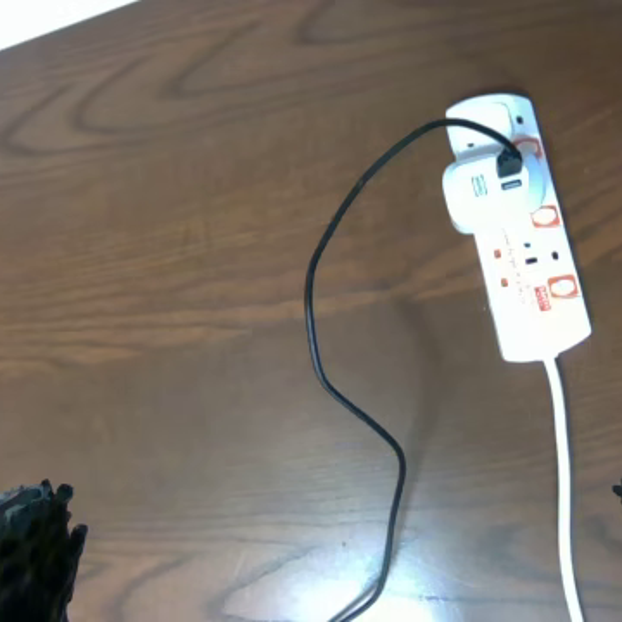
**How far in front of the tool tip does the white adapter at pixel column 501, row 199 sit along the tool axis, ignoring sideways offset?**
31.6 cm

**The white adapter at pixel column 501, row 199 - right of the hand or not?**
yes

